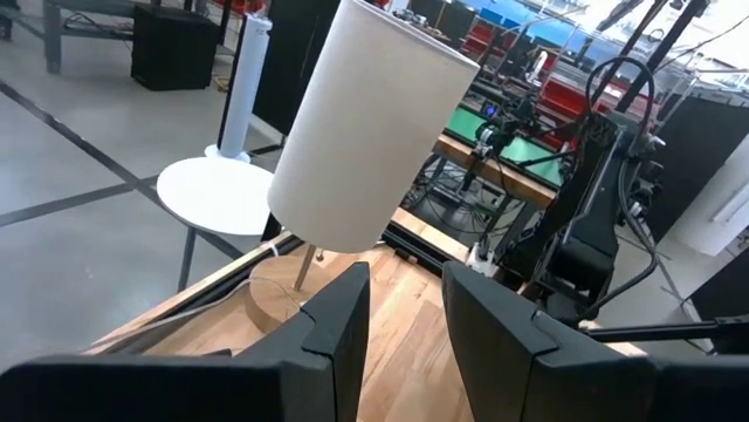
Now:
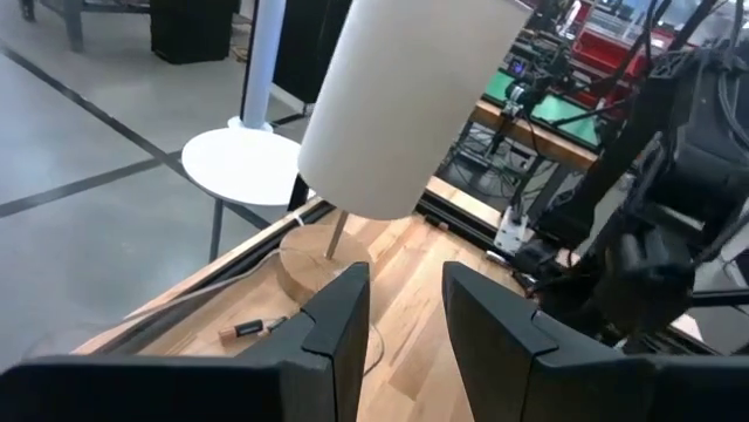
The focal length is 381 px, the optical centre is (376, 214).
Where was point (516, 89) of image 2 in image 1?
[485, 131]
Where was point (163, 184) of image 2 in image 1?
[133, 210]
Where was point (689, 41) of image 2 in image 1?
[642, 93]
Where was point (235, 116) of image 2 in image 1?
[213, 145]
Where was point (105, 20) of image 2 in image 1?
[86, 44]
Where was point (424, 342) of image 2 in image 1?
[391, 370]
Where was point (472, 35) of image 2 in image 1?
[432, 92]
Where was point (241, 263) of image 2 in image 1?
[213, 291]
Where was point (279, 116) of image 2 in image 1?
[256, 146]
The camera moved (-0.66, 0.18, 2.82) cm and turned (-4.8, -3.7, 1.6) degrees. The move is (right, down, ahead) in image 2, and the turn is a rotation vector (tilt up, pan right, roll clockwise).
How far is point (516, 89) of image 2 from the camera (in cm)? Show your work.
Same point in image 1: (485, 131)
Lens distortion: small
With the camera's turn undone = (485, 131) rotated by (4.8, 3.7, -1.6) degrees = (512, 91)
Shift in x = 512 - 516 = -4 px, too small to triangulate
Depth by eye: about 146.3 cm
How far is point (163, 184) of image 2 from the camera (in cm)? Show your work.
Same point in image 1: (133, 210)
Lens distortion: small
With the camera's turn undone = (133, 210) rotated by (4.8, 3.7, -1.6) degrees = (165, 185)
Shift in x = 165 - 163 = 2 px, too small to triangulate
Depth by eye: about 190.7 cm
